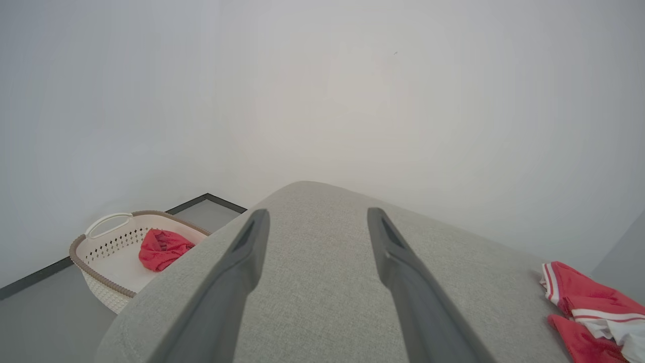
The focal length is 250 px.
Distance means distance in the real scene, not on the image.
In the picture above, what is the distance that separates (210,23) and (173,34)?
0.15m

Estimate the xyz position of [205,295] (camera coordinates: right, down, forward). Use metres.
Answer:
(-0.031, 0.027, 0.065)

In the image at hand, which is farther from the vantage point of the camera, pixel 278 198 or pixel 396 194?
pixel 396 194

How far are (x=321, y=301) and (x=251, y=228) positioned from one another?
9.04 inches

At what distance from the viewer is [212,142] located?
1005mm

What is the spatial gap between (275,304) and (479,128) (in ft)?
2.29

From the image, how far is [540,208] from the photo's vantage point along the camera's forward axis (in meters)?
0.68

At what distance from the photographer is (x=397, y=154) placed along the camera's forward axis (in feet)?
2.53

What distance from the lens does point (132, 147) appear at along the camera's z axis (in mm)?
720

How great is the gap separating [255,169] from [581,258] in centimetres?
110.6

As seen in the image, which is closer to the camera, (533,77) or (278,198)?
(278,198)

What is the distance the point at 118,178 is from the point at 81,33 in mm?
378

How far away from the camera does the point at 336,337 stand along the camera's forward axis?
257 millimetres

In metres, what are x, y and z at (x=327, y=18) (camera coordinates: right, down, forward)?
(0.014, -0.510, 0.704)

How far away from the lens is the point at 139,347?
0.754 feet

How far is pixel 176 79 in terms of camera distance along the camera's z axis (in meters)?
0.77

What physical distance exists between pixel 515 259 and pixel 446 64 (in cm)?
50.7

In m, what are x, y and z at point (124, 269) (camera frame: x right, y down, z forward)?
(-0.486, 0.187, 0.587)

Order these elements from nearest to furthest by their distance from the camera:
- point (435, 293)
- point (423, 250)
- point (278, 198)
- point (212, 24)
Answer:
point (435, 293), point (423, 250), point (278, 198), point (212, 24)

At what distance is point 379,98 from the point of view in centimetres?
73.1

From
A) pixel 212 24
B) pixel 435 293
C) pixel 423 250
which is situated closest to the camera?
pixel 435 293

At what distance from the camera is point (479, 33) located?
596 mm

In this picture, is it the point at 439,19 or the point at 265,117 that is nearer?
the point at 439,19
